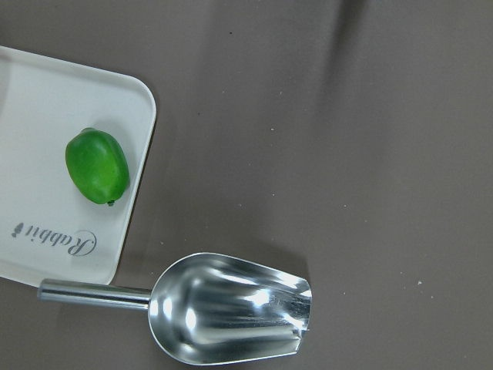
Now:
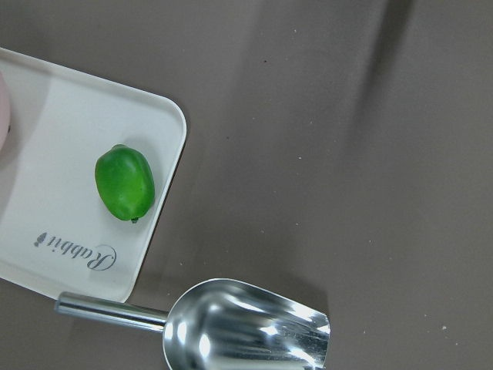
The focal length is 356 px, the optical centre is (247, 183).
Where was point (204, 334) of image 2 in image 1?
[190, 309]
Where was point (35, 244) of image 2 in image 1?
[13, 235]
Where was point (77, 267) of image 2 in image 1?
[58, 254]
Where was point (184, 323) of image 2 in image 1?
[169, 299]
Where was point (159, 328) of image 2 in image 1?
[143, 306]
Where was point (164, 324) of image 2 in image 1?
[148, 302]
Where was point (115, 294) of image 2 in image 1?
[99, 277]
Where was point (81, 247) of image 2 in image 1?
[60, 234]
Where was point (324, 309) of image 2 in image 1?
[305, 275]
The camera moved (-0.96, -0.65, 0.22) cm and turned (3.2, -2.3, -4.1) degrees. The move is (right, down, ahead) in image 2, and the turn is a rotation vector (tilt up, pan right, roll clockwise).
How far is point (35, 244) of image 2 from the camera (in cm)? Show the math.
In image 1: (13, 235)
Lens distortion: small
Corrected for the turn = (13, 235) rotated by (-3.2, 2.3, 4.1) degrees = (27, 238)
Shift in x = 27 − 35 = -8 px, too small to triangulate
Depth by eye ≈ 36.2 cm
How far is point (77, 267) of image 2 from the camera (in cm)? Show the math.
In image 1: (58, 254)
Lens distortion: small
Corrected for the turn = (58, 254) rotated by (-3.2, 2.3, 4.1) degrees = (69, 260)
Shift in x = 69 − 77 = -8 px, too small to triangulate
Depth by eye ≈ 35.6 cm
